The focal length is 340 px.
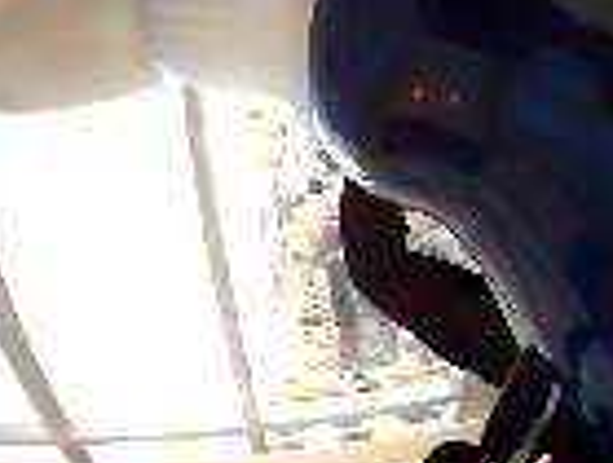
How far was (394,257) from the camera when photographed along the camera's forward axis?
72.8cm

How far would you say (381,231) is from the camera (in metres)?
0.751

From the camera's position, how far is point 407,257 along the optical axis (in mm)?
719

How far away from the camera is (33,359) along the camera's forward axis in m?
1.509
